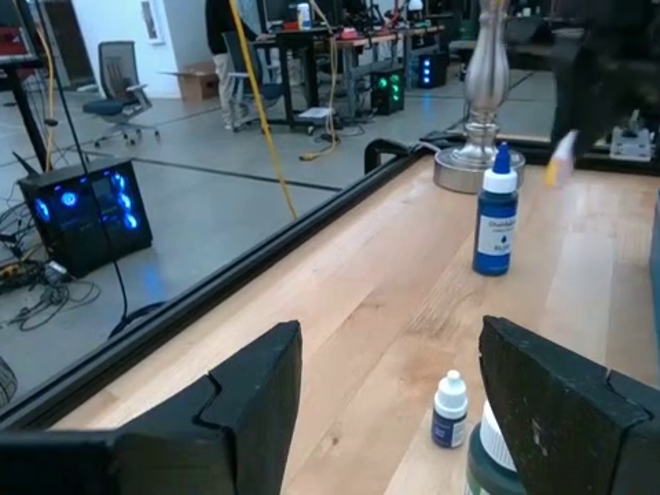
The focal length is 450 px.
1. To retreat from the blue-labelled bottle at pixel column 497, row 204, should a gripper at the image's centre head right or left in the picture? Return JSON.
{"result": "left"}
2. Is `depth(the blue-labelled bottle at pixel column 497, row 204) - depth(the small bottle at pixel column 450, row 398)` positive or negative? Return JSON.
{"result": "positive"}
